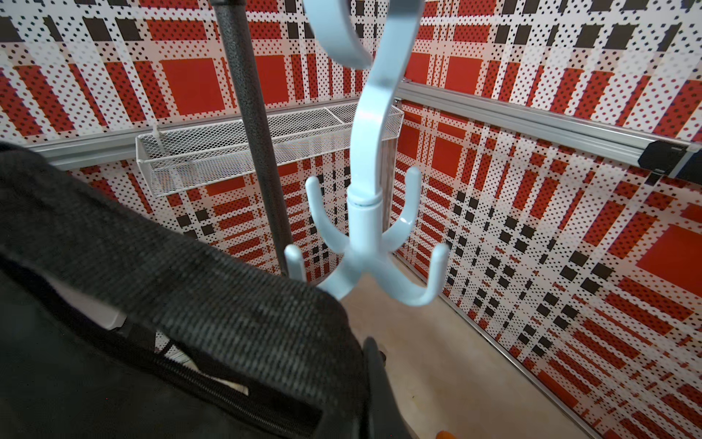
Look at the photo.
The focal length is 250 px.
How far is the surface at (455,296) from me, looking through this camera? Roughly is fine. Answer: 67cm.
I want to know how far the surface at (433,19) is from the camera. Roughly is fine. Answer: 46cm.
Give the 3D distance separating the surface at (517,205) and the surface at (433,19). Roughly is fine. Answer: 36cm.
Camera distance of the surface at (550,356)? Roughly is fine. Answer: 50cm.
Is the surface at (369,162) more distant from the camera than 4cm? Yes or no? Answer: Yes.
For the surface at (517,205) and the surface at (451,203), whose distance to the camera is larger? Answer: The surface at (451,203).
